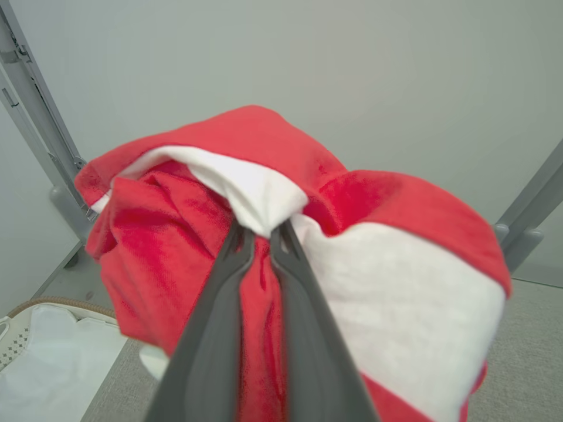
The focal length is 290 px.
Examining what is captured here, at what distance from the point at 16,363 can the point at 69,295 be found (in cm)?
16.5

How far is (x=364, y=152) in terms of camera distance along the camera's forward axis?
1.740 ft

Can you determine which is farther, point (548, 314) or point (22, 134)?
point (22, 134)

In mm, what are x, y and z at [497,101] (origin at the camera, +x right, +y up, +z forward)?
(313, 160, 435)

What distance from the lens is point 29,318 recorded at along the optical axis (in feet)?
1.656

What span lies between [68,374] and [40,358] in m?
0.066

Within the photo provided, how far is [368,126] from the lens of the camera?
495 mm

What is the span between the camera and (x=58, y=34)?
1.505ft

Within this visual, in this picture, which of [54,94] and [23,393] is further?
[54,94]

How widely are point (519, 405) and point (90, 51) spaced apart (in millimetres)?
744

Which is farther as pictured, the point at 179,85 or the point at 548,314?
the point at 179,85

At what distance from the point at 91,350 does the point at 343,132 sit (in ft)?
2.039

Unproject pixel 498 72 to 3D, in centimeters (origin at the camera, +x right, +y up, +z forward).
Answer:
(29.8, 19.2, 40.9)

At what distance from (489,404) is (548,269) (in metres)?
0.548

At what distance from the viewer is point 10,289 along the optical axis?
50.6 centimetres

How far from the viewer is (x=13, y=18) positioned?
42.2 cm

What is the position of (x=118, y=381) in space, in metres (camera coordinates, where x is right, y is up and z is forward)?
(-0.157, -0.165, 0.262)

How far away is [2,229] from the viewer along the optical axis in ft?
1.548

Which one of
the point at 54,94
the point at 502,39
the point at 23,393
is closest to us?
the point at 502,39

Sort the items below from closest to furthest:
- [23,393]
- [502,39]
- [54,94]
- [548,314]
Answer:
[548,314] < [502,39] < [23,393] < [54,94]

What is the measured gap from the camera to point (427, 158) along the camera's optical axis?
516 millimetres

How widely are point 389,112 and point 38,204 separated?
0.697 meters

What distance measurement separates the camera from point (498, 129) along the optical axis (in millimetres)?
462
